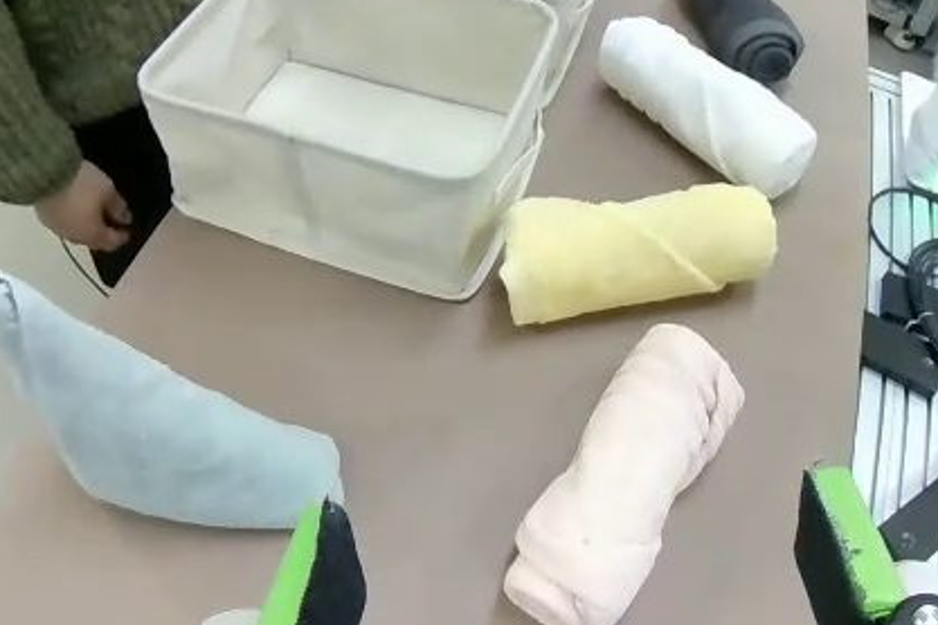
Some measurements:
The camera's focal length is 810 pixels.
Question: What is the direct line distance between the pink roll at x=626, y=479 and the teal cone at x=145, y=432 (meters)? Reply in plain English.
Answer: distance from the pink roll at x=626, y=479 to the teal cone at x=145, y=432 is roughly 0.286 meters

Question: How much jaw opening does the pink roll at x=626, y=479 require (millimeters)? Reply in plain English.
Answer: Measured across, the pink roll at x=626, y=479 comes to 69 millimeters.

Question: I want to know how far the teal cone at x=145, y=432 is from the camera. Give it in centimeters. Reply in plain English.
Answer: Measured from the camera, the teal cone at x=145, y=432 is 43.2 centimeters away.

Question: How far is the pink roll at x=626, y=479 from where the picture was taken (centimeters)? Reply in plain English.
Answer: The distance between the lens and the pink roll at x=626, y=479 is 47.8 centimeters.

